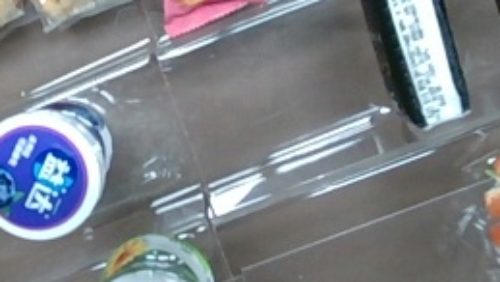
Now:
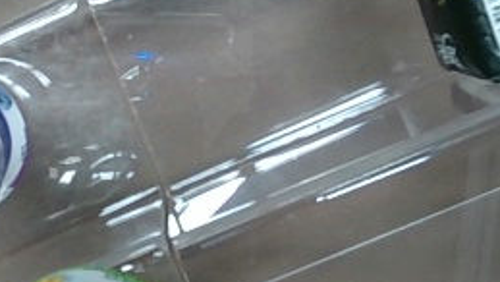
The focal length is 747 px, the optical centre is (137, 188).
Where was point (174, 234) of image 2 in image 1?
[211, 217]
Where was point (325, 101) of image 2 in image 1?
[321, 126]
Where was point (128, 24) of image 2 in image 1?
[182, 70]
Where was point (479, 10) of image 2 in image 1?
[409, 82]
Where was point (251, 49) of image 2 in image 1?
[269, 85]
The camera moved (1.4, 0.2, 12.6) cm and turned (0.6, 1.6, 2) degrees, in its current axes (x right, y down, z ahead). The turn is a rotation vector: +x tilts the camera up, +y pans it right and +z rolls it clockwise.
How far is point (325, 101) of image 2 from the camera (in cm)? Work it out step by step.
In image 1: (321, 126)
Lens distortion: small
Without the rotation = (321, 126) rotated by (-0.6, -1.6, -2) degrees = (297, 128)
Disparity in x = 297 - 325 = -28 px
Pixels from centre = 297 - 137 = 160 px
Depth = (focal length · move right - pixels from centre · move ahead) / disparity = (747 · 1.4 - 160 · 12.6) / (-28) = (1045.8 - 2016) / (-28) = -970.2 / (-28) = 34.6 cm
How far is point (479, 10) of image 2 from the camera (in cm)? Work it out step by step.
In image 1: (409, 82)
Lens distortion: small
Without the rotation = (409, 82) rotated by (-0.6, -1.6, -2) degrees = (382, 82)
Disparity in x = 382 - 479 = -97 px
Pixels from centre = 382 - 137 = 245 px
Depth = (focal length · move right - pixels from centre · move ahead) / disparity = (747 · 1.4 - 245 · 12.6) / (-97) = (1045.8 - 3087) / (-97) = -2041.2 / (-97) = 21.0 cm
